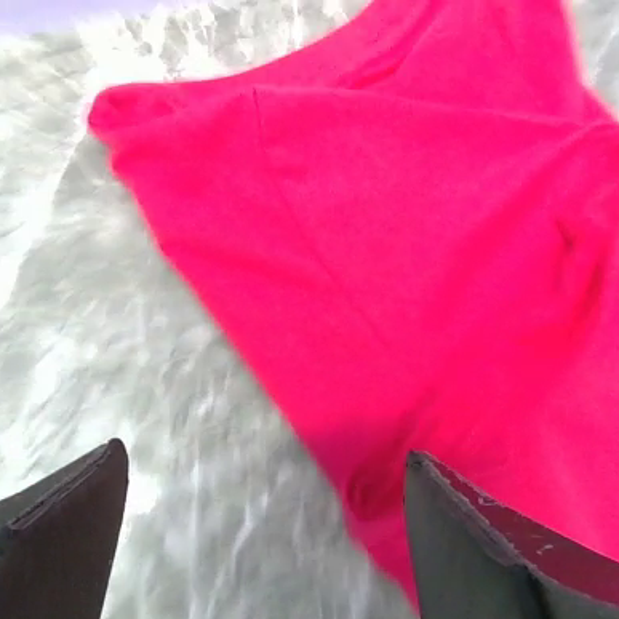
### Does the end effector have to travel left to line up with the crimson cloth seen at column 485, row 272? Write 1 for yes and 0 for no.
0

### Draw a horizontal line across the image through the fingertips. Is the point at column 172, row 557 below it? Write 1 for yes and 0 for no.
1

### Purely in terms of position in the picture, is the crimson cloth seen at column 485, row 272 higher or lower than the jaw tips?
higher

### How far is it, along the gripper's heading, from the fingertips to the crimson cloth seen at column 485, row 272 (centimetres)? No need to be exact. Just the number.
14

